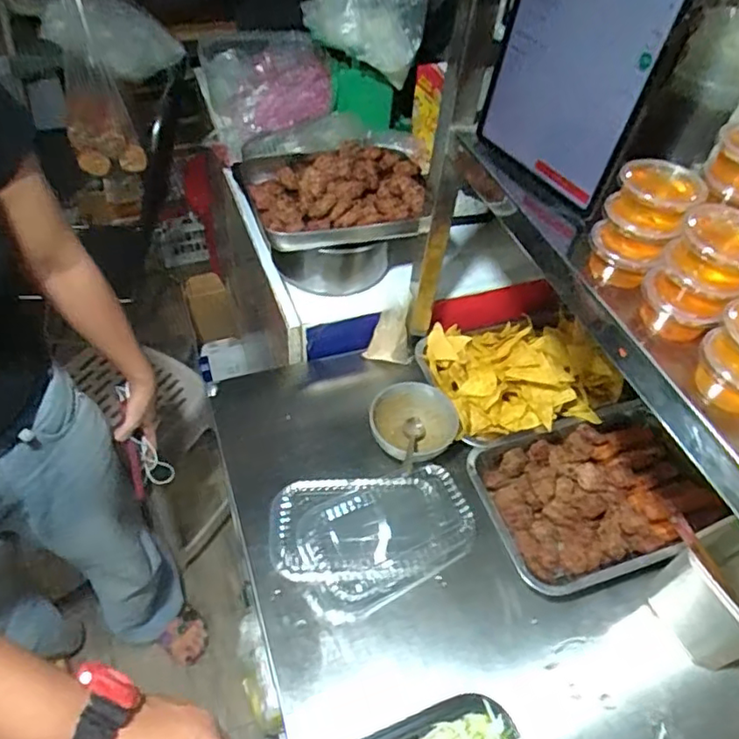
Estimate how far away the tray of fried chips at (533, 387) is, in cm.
83.5
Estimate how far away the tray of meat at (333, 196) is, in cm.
85.0
